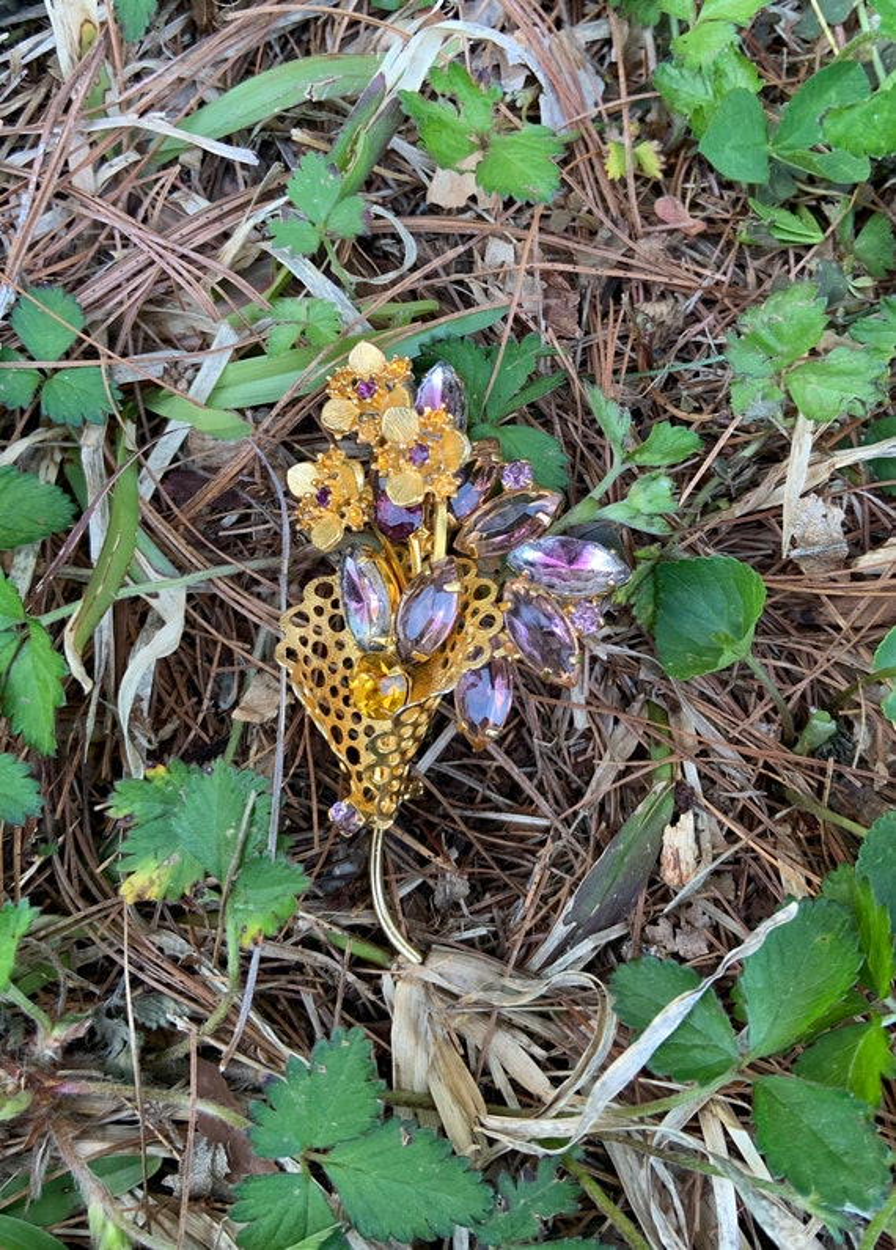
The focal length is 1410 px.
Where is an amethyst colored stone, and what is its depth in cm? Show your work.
Pixel: (569, 566)
Edges: (508, 554), (629, 576)
Size in the image = √((629 - 508)² + (576 - 554)²) = 123 px
True size ≈ 1.7 cm
Depth = focal length × true size / size in the image = 1410 × 1.7 / 123 = 19.5 cm
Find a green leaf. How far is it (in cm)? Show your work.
Pixel: (797, 975)
Edges: (750, 1057), (841, 906)
Size in the image = √((841 - 750)² + (1057 - 906)²) = 176 px
True size ≈ 2.4 cm
Depth = focal length × true size / size in the image = 1410 × 2.4 / 176 = 19.2 cm
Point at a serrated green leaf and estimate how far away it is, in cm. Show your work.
Pixel: (404, 1184)
Edges: (321, 1162), (489, 1206)
Size in the image = √((489 - 321)² + (1206 - 1162)²) = 174 px
True size ≈ 2.2 cm
Depth = focal length × true size / size in the image = 1410 × 2.2 / 174 = 17.8 cm
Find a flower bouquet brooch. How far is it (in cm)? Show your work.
Pixel: (423, 584)
Edges: (404, 952), (437, 367)
Size in the image = √((437 - 404)² + (952 - 367)²) = 586 px
True size ≈ 8.2 cm
Depth = focal length × true size / size in the image = 1410 × 8.2 / 586 = 19.7 cm
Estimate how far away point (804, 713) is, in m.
0.220
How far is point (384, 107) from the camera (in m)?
0.216
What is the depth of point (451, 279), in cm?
21.7
